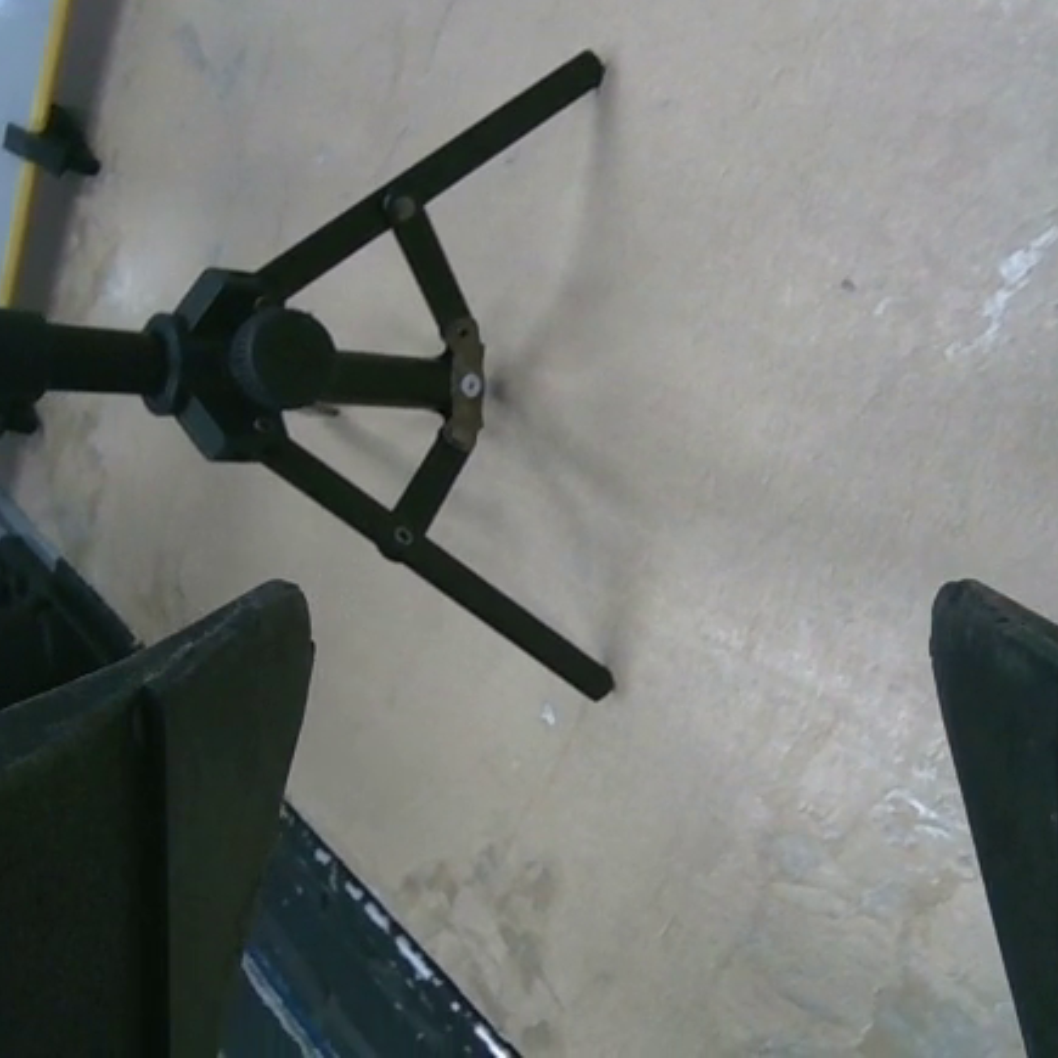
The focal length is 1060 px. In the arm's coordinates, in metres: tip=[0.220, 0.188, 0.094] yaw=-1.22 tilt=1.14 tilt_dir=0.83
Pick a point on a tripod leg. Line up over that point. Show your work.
Tripod leg: pixel (480, 144)
Spot straight below the gripper: (924, 582)
Gap right in the image ≈ -0.094 m
Gap up in the image ≈ 0.102 m
Image right, in the arm's axes = (cos(yaw), sin(yaw)) = (cos(-1.22), sin(-1.22)) = (0.344, -0.939)
Image up, in the arm's axes = (-sin(yaw), cos(yaw)) = (0.939, 0.344)
Move = gap right × image right + gap up × image up = -0.094 × (0.344, -0.939) + 0.102 × (0.939, 0.344) = (0.063, 0.123) m
Target = tip + move = (0.220, 0.188) + (0.063, 0.123) = (0.283, 0.311) m
Length of the move = √(0.063² + 0.123²) = 0.138 m
Already lined up (within 0.02 m)? 0.138 ≥ 0.02, so no
